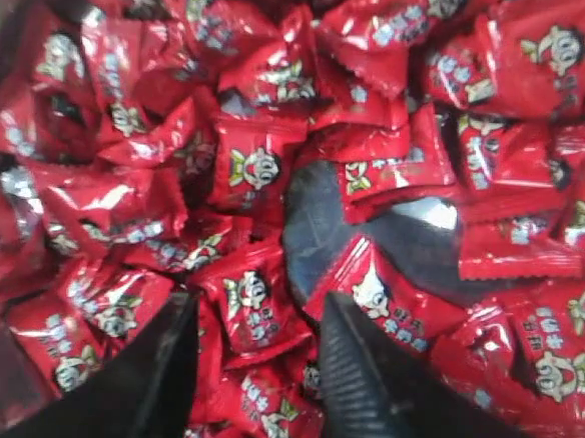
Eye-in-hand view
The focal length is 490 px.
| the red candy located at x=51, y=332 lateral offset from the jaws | Left: 3 in |
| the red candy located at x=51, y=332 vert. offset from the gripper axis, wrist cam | Down: 1 in |
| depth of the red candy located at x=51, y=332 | 6 in |
